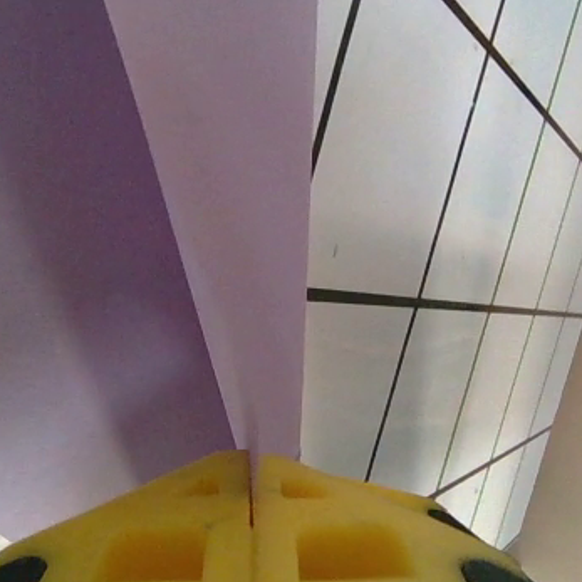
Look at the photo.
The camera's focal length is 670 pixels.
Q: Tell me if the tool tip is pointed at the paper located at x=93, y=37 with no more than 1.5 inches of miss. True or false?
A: false
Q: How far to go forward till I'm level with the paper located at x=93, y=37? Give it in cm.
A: 4.2 centimeters in the pointing direction.
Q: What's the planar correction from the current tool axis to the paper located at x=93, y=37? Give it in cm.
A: It's 2.3 centimeters to the left and 5.4 centimeters up.
